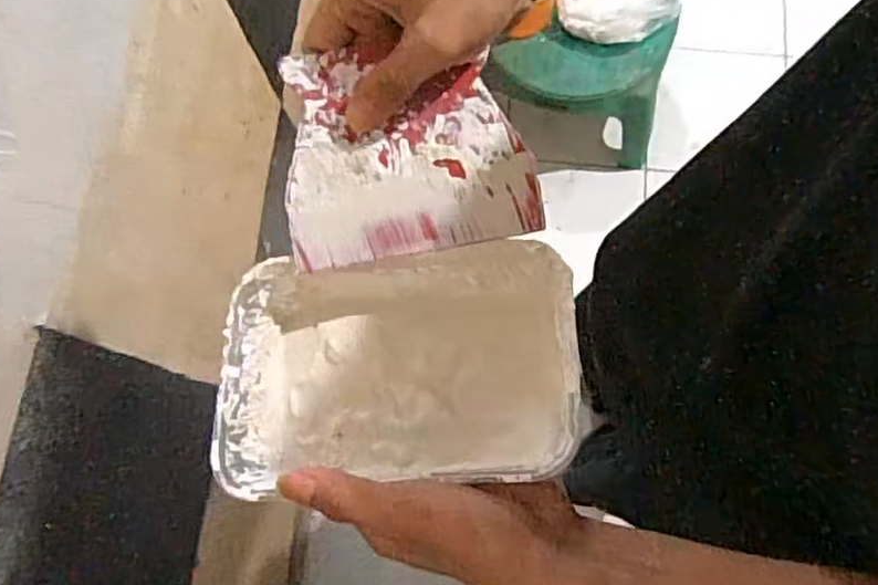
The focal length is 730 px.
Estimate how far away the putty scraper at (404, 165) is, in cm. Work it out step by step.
Edges: (284, 192), (541, 190)
Real span ≈ 12.9 cm
Span in pixels = √((541 - 284)² + (192 - 190)²) = 257 px
Depth = focal length · real span / span in pixels = 730 · 12.9 / 257 = 36.6 cm
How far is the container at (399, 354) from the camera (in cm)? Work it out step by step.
Edges: (218, 387), (580, 361)
Real span ≈ 18.1 cm
Span in pixels = √((580 - 218)² + (387 - 361)²) = 363 px
Depth = focal length · real span / span in pixels = 730 · 18.1 / 363 = 36.4 cm
